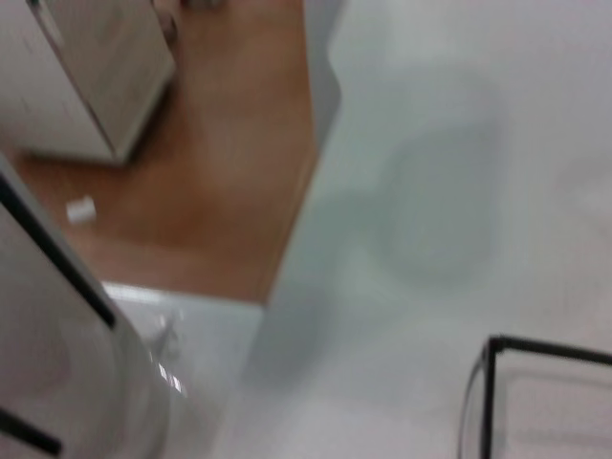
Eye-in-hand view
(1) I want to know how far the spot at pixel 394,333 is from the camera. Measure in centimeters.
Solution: Around 29.4 centimeters
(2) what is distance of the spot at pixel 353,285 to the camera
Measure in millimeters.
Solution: Around 313 millimeters
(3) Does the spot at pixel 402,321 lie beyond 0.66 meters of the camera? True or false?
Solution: False
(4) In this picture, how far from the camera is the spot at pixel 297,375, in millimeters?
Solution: Around 289 millimeters
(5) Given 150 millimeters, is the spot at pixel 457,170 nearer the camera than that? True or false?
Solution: False
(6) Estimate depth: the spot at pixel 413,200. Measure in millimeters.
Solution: Around 340 millimeters
